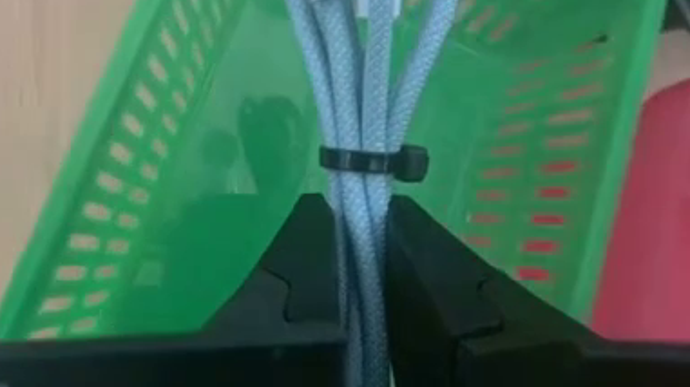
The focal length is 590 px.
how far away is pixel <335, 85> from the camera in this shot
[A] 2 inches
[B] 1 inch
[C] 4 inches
C

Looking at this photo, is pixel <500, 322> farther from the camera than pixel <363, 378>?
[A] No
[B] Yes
A

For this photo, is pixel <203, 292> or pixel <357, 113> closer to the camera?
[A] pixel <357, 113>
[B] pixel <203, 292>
A

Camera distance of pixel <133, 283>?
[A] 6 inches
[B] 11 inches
A

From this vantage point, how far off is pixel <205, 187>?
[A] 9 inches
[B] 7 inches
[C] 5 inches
B

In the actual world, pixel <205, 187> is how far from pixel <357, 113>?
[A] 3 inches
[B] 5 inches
A

